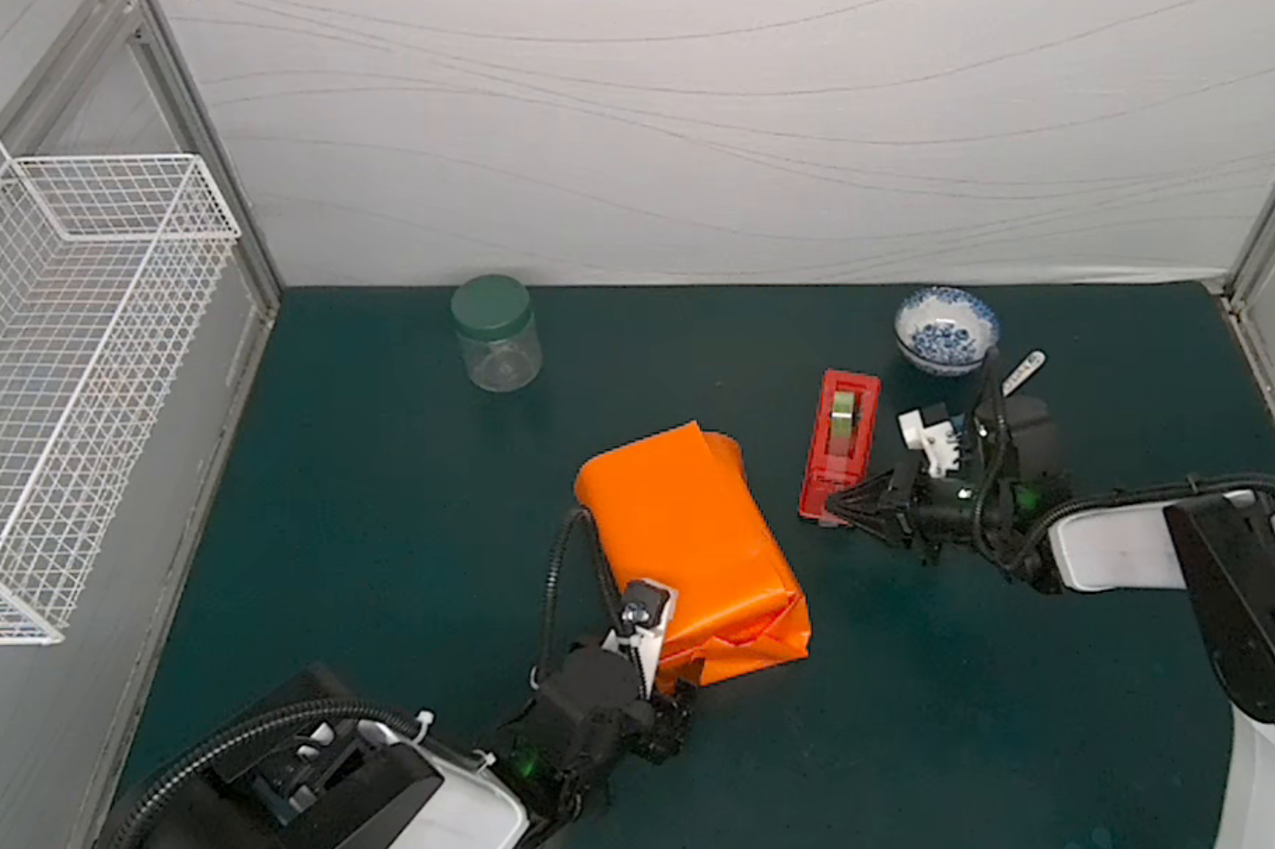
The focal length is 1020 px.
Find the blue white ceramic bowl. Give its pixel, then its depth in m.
(941, 332), 1.183 m
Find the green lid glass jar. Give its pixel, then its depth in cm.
(494, 315), 107.7 cm
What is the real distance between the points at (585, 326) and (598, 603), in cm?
43.6
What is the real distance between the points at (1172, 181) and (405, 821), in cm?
106.1
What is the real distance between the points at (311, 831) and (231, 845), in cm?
3.4
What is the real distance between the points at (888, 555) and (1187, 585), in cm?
35.8
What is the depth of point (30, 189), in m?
0.791
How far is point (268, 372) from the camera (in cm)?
117.8
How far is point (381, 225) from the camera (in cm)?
119.8
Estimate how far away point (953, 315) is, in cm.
118.0
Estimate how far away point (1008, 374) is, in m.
1.153
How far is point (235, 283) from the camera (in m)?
1.225
